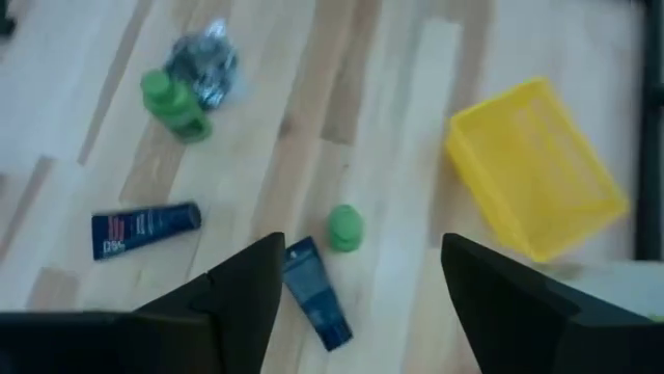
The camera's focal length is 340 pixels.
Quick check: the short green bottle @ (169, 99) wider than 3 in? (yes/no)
no

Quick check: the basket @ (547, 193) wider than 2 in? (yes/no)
yes

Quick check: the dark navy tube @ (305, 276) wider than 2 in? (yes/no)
no

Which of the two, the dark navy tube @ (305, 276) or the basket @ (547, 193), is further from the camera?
In terms of distance to the camera, between the dark navy tube @ (305, 276) and the basket @ (547, 193) the larger belongs to the basket.

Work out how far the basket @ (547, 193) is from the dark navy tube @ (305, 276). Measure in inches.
As the crow flies, the basket @ (547, 193) to the dark navy tube @ (305, 276) is 10.9 in.

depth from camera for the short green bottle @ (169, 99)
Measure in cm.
From the viewpoint of this photo, the short green bottle @ (169, 99) is 26.9 cm away.

